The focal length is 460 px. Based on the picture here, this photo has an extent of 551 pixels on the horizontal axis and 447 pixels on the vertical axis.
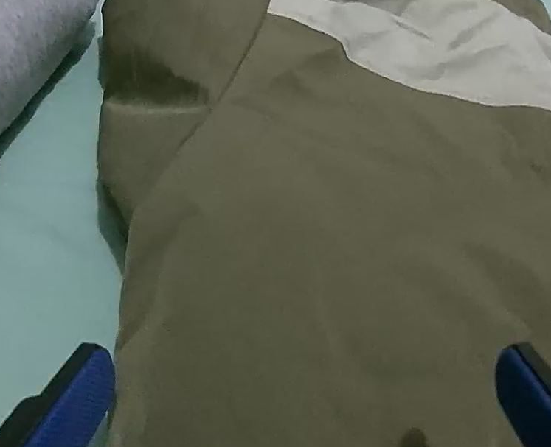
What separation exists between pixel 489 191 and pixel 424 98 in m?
0.082

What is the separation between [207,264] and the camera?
16.3cm

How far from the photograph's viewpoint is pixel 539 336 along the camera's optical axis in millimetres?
182

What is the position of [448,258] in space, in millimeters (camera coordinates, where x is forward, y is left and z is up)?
(198, -79, -16)

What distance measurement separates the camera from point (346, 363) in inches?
6.12

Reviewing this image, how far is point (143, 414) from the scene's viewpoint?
0.127 metres

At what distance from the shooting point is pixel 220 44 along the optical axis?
23.9cm

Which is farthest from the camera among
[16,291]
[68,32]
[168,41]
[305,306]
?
[68,32]

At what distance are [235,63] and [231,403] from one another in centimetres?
17.4

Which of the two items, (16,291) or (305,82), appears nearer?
(16,291)

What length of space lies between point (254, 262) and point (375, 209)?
0.067 metres

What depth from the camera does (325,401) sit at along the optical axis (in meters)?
0.145

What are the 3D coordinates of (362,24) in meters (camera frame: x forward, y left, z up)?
(0.322, -0.066, 0.154)

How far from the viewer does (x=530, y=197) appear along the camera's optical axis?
0.244 m

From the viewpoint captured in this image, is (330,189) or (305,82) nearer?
(330,189)

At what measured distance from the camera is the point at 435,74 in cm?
31.1

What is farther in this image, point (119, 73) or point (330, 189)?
point (119, 73)

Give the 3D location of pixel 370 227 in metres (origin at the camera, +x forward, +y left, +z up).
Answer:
(0.197, -0.042, -0.002)

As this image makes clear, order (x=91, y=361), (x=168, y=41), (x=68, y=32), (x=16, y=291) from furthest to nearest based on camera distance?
(x=68, y=32)
(x=168, y=41)
(x=16, y=291)
(x=91, y=361)

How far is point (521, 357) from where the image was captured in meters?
0.100

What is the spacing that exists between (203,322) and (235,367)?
0.062 feet

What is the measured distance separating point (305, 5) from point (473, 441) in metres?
0.287

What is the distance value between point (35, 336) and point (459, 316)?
0.606 feet
